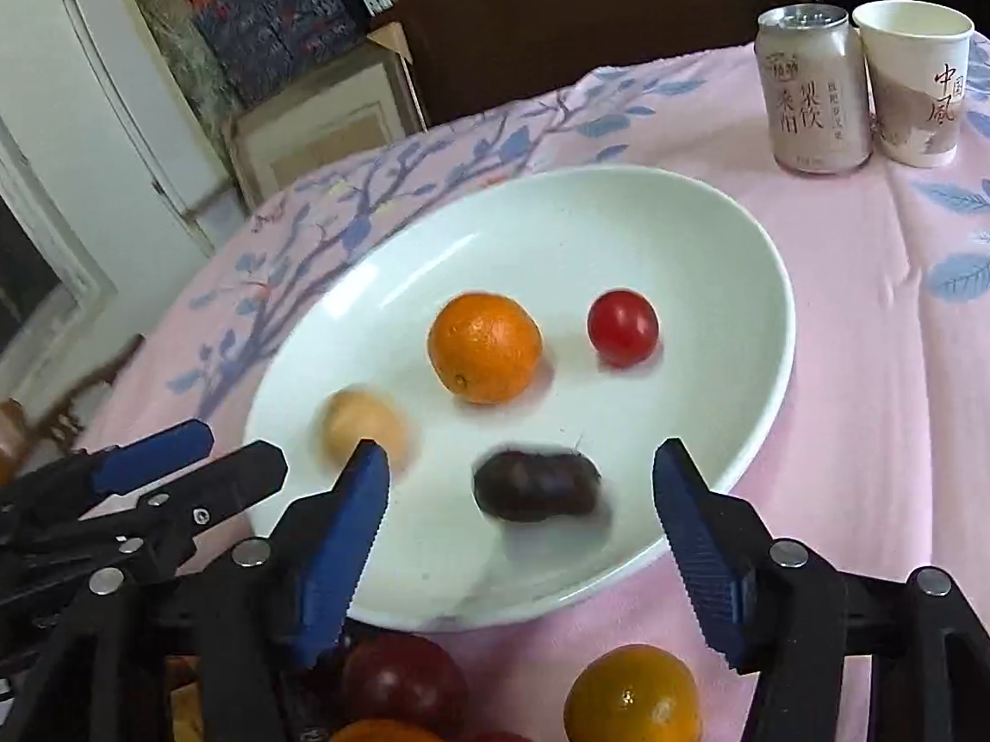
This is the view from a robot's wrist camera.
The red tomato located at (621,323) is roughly 2.8 cm across.
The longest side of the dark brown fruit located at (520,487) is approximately 4.1 cm.
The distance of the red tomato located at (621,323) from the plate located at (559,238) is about 10.5 cm.
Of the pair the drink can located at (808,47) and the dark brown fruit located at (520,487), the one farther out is the drink can.
